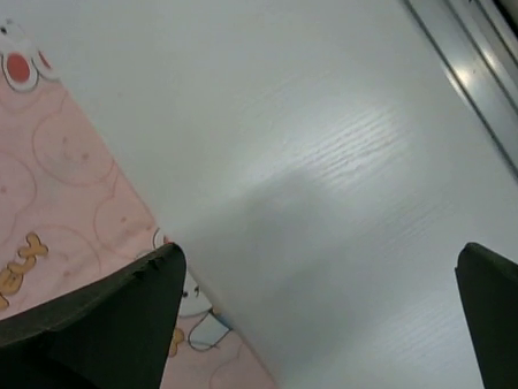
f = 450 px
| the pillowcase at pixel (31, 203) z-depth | 13 inches |
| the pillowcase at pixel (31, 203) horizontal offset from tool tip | left: 9 inches |
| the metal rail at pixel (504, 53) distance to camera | 14 inches |
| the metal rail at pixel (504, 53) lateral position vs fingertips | right: 6 inches |
